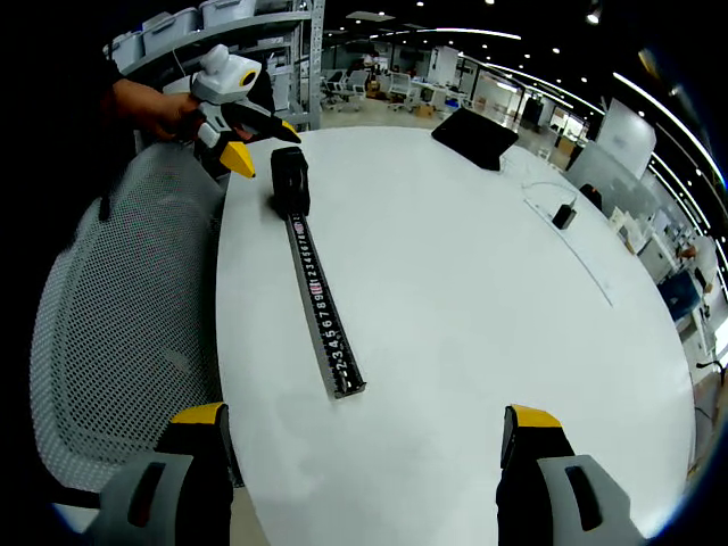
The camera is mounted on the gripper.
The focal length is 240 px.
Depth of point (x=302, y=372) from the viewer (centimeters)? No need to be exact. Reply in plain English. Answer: The camera sees point (x=302, y=372) at a depth of 18 centimeters.
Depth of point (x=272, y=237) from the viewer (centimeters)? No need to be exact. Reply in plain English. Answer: The camera sees point (x=272, y=237) at a depth of 27 centimeters.
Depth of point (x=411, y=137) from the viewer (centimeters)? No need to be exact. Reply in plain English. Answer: The camera sees point (x=411, y=137) at a depth of 55 centimeters.
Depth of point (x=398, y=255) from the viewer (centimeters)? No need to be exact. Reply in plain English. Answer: The camera sees point (x=398, y=255) at a depth of 27 centimeters.
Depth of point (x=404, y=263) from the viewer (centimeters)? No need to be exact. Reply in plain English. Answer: The camera sees point (x=404, y=263) at a depth of 26 centimeters.
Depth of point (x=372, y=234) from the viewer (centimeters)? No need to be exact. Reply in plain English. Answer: The camera sees point (x=372, y=234) at a depth of 29 centimeters.
